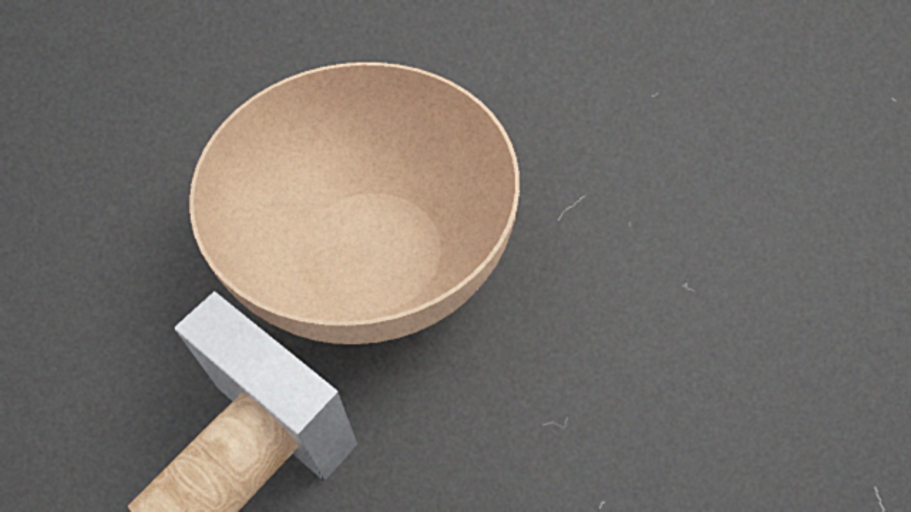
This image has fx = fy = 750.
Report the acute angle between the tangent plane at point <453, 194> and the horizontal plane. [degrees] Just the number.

44

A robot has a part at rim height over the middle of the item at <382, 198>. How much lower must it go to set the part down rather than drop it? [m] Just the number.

0.061

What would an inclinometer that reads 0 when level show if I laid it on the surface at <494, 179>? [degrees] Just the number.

67

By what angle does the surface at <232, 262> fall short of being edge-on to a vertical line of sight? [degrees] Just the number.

28

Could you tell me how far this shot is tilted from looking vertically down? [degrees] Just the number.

32

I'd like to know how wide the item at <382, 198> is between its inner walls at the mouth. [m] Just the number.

0.146

